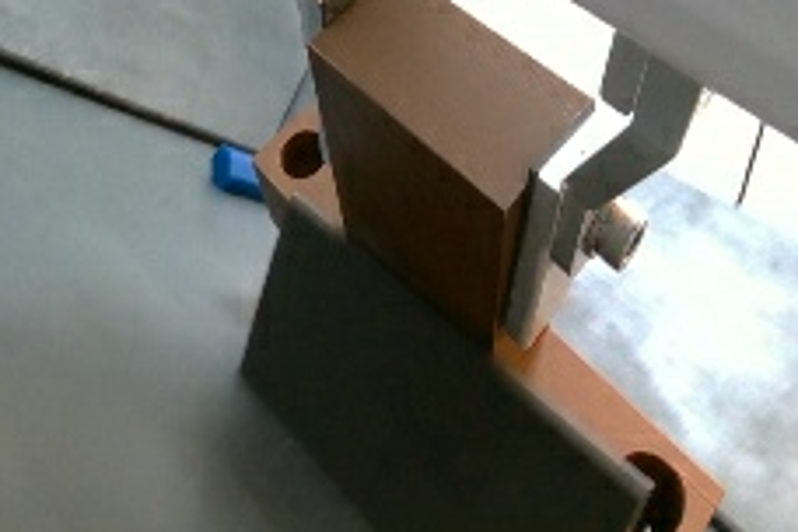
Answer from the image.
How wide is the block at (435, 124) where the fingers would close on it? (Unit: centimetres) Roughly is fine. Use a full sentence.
For the block at (435, 124), the width is 6 cm.
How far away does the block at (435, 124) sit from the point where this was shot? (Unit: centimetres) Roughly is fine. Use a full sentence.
The camera sees the block at (435, 124) at a depth of 11 cm.
